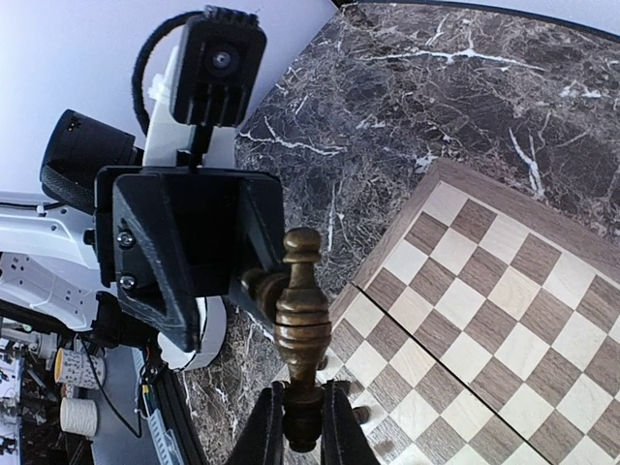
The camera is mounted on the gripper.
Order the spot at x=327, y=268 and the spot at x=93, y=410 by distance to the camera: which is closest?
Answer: spot at x=327, y=268
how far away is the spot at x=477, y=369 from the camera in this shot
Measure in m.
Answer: 0.200
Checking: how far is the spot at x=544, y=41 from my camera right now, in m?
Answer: 0.258
